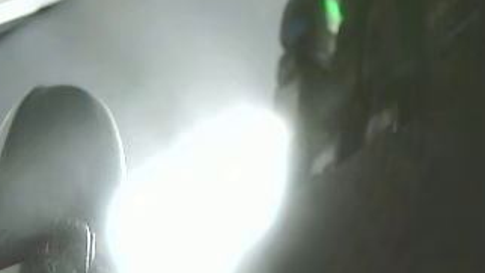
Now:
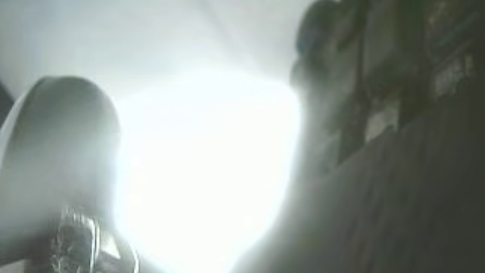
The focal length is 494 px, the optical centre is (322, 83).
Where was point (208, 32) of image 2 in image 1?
[177, 79]
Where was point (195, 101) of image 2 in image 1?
[168, 145]
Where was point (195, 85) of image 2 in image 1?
[167, 129]
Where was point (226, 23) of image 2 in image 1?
[193, 69]
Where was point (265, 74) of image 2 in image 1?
[233, 113]
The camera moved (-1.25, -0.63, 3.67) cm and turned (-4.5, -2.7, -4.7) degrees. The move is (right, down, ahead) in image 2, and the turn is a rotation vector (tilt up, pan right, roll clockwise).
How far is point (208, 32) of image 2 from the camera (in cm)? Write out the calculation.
In image 1: (177, 79)
Lens distortion: small
Corrected for the turn = (177, 79) rotated by (4.5, 2.7, 4.7) degrees = (204, 30)
Disparity in x = 204 - 208 = -4 px, too small to triangulate
Depth by eye ≈ 45.0 cm
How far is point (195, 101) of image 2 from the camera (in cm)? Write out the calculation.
In image 1: (168, 145)
Lens distortion: small
Corrected for the turn = (168, 145) rotated by (4.5, 2.7, 4.7) degrees = (191, 94)
Disparity in y = 94 - 101 = -7 px, too small to triangulate
Depth by eye ≈ 48.7 cm
